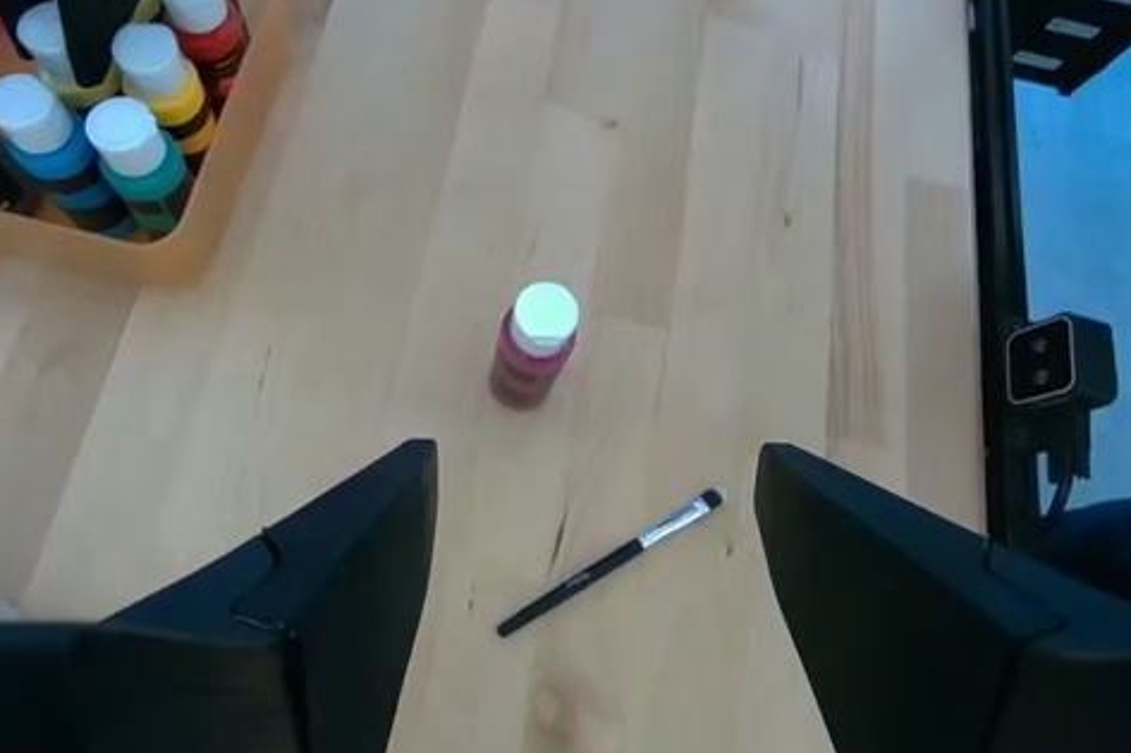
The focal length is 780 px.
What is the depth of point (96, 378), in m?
0.386
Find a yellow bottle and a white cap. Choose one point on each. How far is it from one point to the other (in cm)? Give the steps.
Yellow bottle: pixel (163, 82), depth ≈ 34.6 cm
White cap: pixel (546, 316), depth ≈ 32.0 cm
Difference across the image ≈ 20.2 cm
Depth difference = 34.6 - 32.0 = 2.6 cm
Straight-line distance = √(difference across the image² + depth difference²) = √(20.2² + 2.6²) = 20.4 cm
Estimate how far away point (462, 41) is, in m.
0.482
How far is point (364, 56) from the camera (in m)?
0.470
